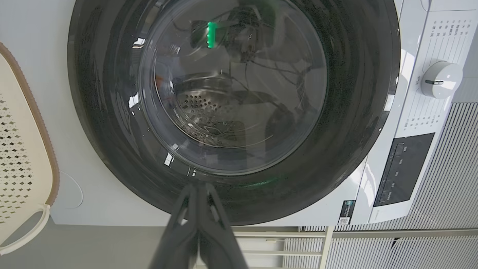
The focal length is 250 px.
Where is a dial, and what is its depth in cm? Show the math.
Position in the image: (440, 78)
Edges: (436, 98), (446, 61)
Apparent size = sqrt((446 - 436)^2 + (98 - 61)^2) = 38 px
Actual size: about 5.2 cm
Distance from the camera = focal length * actual size / apparent size = 250 * 5.2 / 38 = 34.2 cm
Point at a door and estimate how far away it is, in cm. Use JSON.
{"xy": [102, 95], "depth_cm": 36.9}
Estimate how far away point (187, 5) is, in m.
0.349
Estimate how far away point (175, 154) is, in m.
0.441
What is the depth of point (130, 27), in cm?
33.8
